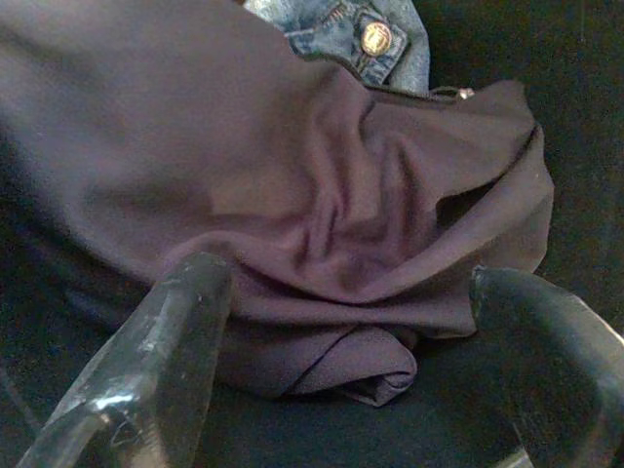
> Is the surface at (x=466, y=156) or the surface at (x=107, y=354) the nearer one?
the surface at (x=107, y=354)
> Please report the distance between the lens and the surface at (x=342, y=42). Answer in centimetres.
26.0 cm
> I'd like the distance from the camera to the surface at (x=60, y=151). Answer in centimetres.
11.1 cm
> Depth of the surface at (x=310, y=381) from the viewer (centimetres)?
14.4 cm
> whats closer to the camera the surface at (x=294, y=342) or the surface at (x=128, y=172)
the surface at (x=128, y=172)
